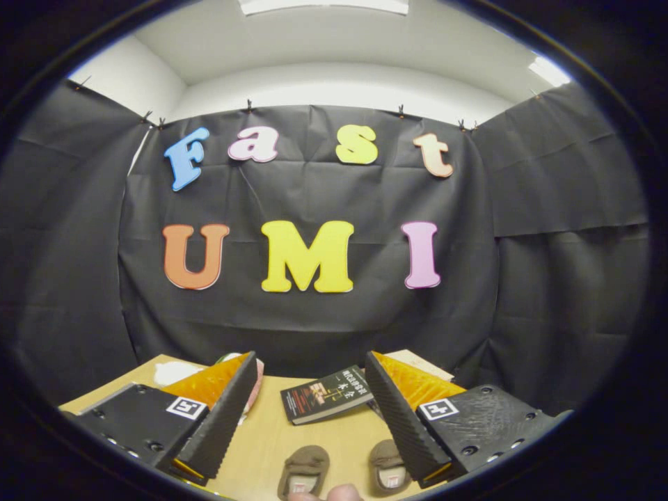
1. Depth estimate for the dark book @ [325, 394], please. Report lengths in millimetres.
The dark book @ [325, 394] lies at roughly 488mm from the camera.
2. What depth does the camera see the point at [202, 161] at, in millimetres?
The point at [202, 161] has a depth from the camera of 859mm.
3. How far does the camera sit from the point at [136, 284], in millimetres?
The picture puts the point at [136, 284] at a depth of 728mm.
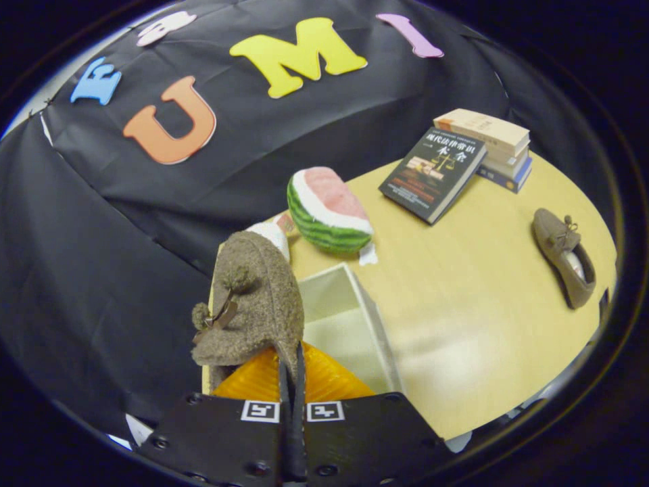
4. Depth estimate for the watermelon slice @ [328, 213], please. Report lengths in millimetres.
The watermelon slice @ [328, 213] lies at roughly 418mm from the camera.
5. What depth does the camera see the point at [317, 385] at, in millimetres?
The point at [317, 385] has a depth from the camera of 83mm.
6. How far does the camera sit from the wooden table @ [470, 325], in millimetres?
The picture puts the wooden table @ [470, 325] at a depth of 272mm.
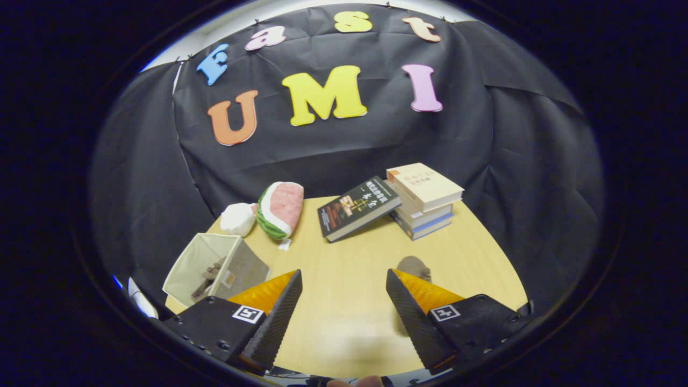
7. Depth estimate for the point at [364, 69], please. Report lengths in millimetres.
The point at [364, 69] lies at roughly 569mm from the camera.
8. What depth does the camera see the dark book @ [357, 207] at, in millimetres?
The dark book @ [357, 207] has a depth from the camera of 534mm.
9. How far does the camera sit from the watermelon-slice plush @ [280, 208], in millimetres?
The picture puts the watermelon-slice plush @ [280, 208] at a depth of 538mm.
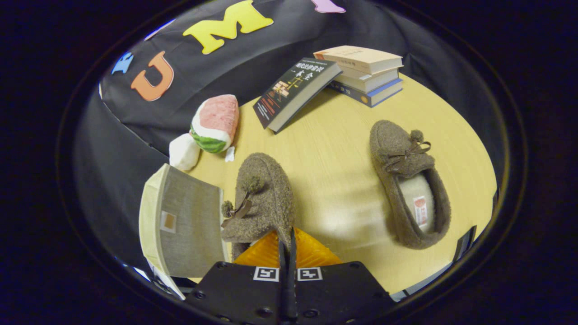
10. Depth estimate for the wooden table @ [334, 149], please. Report lengths in millimetres.
The wooden table @ [334, 149] lies at roughly 283mm from the camera.
11. What depth does the camera see the brown fleece slipper @ [261, 198] at, in millimetres?
The brown fleece slipper @ [261, 198] has a depth from the camera of 142mm.
12. How far does the camera sit from the point at [326, 118], in millimetres?
The picture puts the point at [326, 118] at a depth of 342mm.
